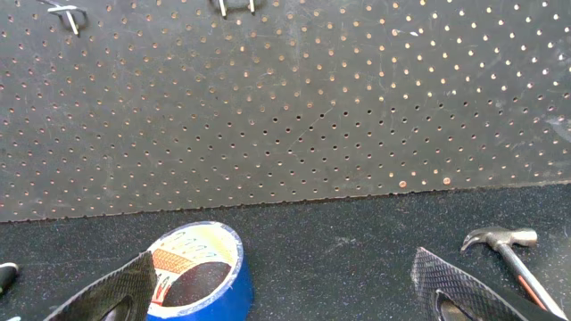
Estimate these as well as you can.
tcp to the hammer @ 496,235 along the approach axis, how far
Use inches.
5.2in.

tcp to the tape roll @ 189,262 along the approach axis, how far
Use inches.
5.0in.

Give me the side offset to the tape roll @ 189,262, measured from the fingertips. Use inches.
For the tape roll @ 189,262: 3.7in left.

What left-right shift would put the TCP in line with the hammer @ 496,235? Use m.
Should be 0.191m right.

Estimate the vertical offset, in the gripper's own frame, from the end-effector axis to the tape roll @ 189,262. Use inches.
The gripper should go 5.6in down.

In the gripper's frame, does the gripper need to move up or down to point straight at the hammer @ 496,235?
Move down.

